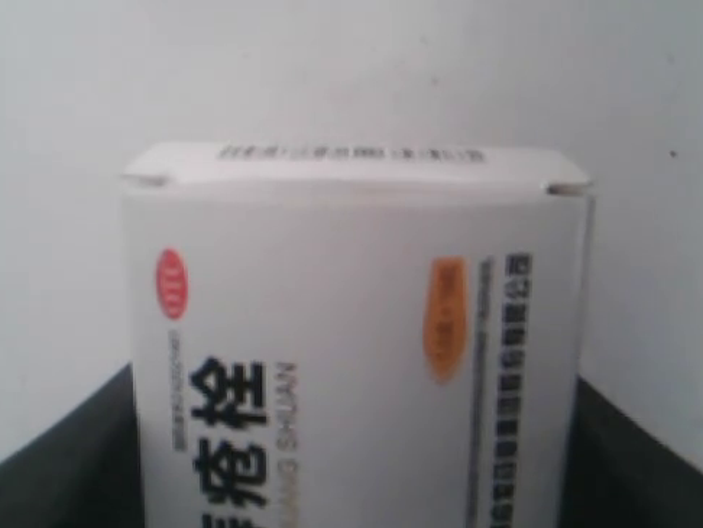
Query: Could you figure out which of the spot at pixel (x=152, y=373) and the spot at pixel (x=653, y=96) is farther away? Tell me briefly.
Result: The spot at pixel (x=653, y=96) is further away.
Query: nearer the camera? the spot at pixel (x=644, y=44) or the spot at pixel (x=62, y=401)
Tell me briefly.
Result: It looks like the spot at pixel (x=644, y=44) is nearer.
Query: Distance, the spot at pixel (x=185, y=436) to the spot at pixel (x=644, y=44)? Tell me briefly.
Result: My estimate is 0.105m.
